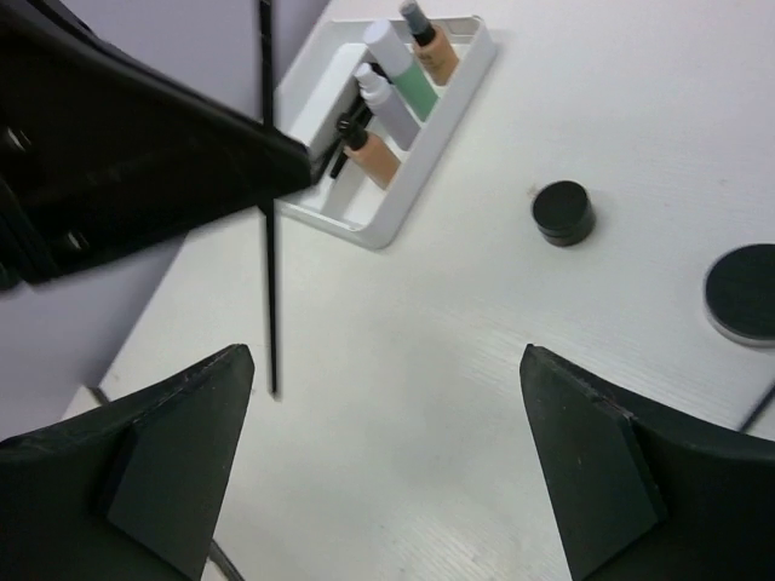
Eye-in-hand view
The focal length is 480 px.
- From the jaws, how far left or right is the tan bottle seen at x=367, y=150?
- left: 0.7in
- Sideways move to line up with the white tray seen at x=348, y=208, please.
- left: 1.7in
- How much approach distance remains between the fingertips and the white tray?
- 13.5in
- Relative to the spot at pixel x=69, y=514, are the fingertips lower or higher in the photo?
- higher
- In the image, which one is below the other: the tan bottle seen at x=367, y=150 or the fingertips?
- the fingertips
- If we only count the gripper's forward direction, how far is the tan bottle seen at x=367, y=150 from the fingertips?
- 12.7in
